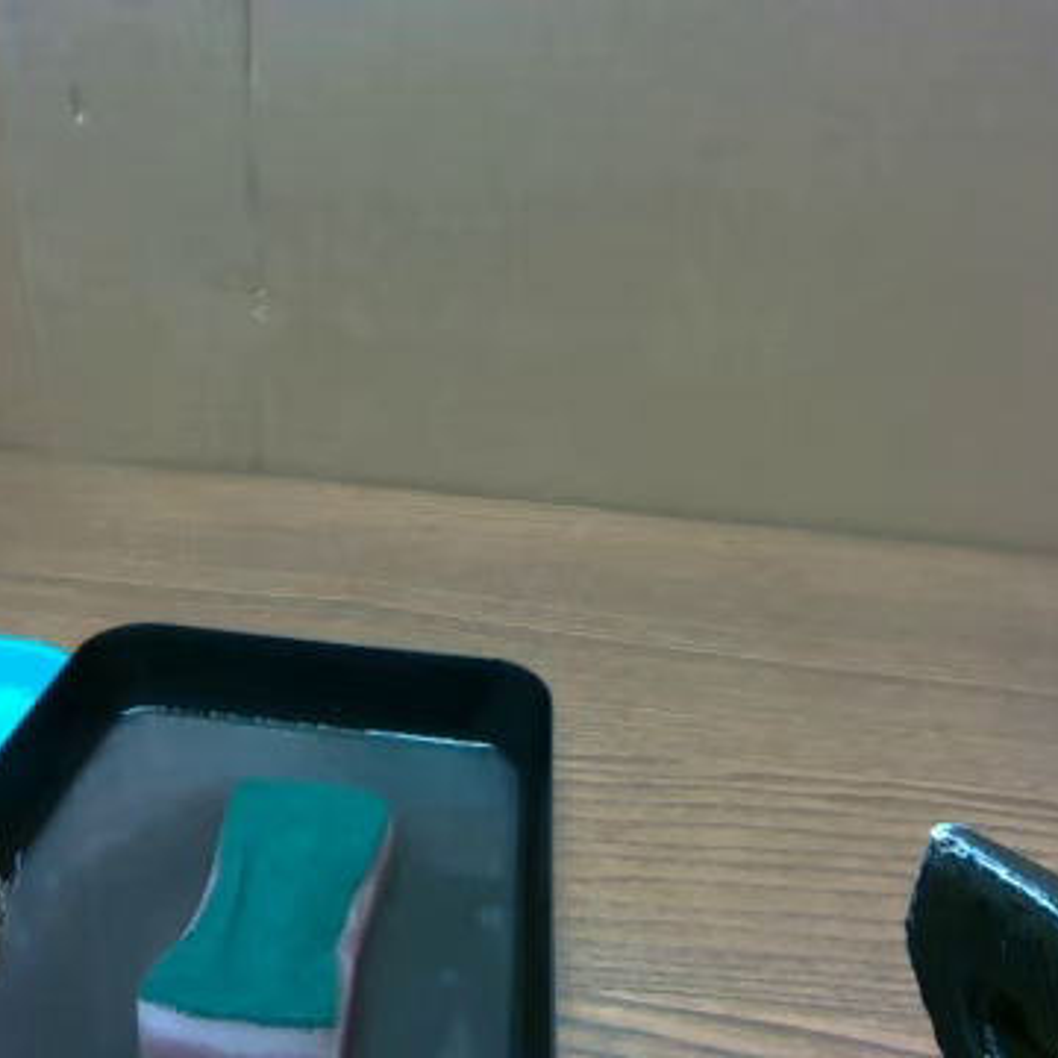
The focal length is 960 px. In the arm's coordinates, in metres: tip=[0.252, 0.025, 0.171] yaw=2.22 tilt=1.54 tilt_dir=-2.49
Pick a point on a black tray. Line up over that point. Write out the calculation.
Black tray: at (180, 671)
Where the gripper would land: below the image
Offset right in the image ~ -0.103 m
Offset up in the image ~ 0.255 m
Image right, in the arm's axes = (cos(yaw), sin(yaw)) = (cos(2.22), sin(2.22)) = (-0.605, 0.797)
Image up, in the arm's axes = (-sin(yaw), cos(yaw)) = (-0.797, -0.605)
Move = offset right * image right + offset up * image up = -0.103 * (-0.605, 0.797) + 0.255 * (-0.797, -0.605) = (-0.141, -0.236) m
New position = tip + move = (0.252, 0.025) + (-0.141, -0.236) = (0.111, -0.211) m
Length of the move = sqrt((-0.141)**2 + (-0.236)**2) = 0.275 m
Lined up already (within 0.02 m)? 0.275 >= 0.02, so no
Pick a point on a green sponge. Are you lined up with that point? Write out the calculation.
Green sponge: at (254, 968)
Where the gripper would land: below the image
Offset right in the image ~ -0.044 m
Offset up in the image ~ 0.109 m
Image right, in the arm's axes = (cos(yaw), sin(yaw)) = (cos(2.22), sin(2.22)) = (-0.605, 0.797)
Image up, in the arm's axes = (-sin(yaw), cos(yaw)) = (-0.797, -0.605)
Move = offset right * image right + offset up * image up = -0.044 * (-0.605, 0.797) + 0.109 * (-0.797, -0.605) = (-0.060, -0.101) m
New position = tip + move = (0.252, 0.025) + (-0.060, -0.101) = (0.192, -0.076) m
Length of the move = sqrt((-0.060)**2 + (-0.101)**2) = 0.117 m
Lined up (within 0.02 m)? 0.117 >= 0.02, so no
